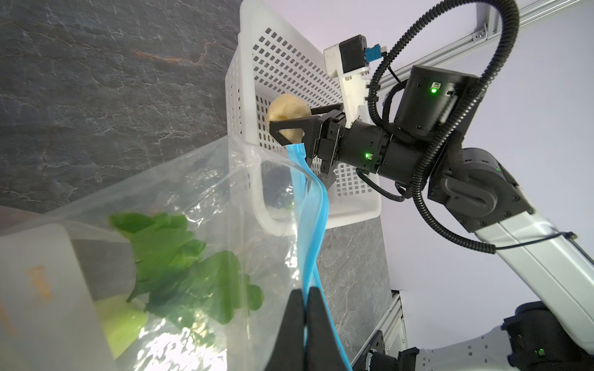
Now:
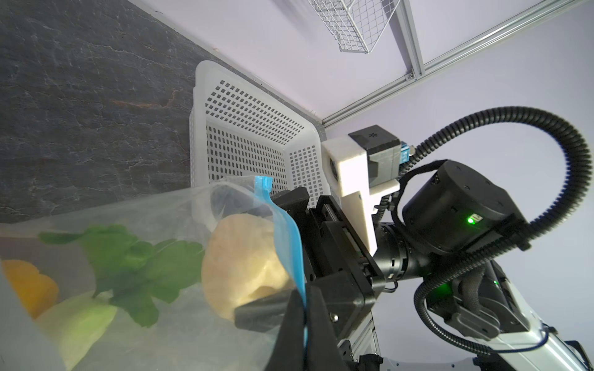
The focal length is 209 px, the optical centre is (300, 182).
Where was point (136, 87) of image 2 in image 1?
[162, 35]
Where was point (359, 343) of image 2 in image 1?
[389, 332]
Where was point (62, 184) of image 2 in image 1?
[80, 161]
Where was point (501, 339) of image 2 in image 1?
moved
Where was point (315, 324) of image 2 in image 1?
on the gripper
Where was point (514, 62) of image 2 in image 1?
out of view
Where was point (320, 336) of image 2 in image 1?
on the gripper
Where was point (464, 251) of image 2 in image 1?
moved
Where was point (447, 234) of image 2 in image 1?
moved
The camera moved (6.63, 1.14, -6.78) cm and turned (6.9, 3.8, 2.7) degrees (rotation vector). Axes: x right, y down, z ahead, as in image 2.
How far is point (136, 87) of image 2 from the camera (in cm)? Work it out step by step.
Match in image 1: (162, 35)
Lens distortion: small, but non-square pixels can throw off triangulation
Estimated depth ≈ 33.3 cm
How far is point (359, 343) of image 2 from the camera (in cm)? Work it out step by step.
Match in image 1: (389, 332)
Lens distortion: small, but non-square pixels can throw off triangulation
Estimated depth ≈ 67.2 cm
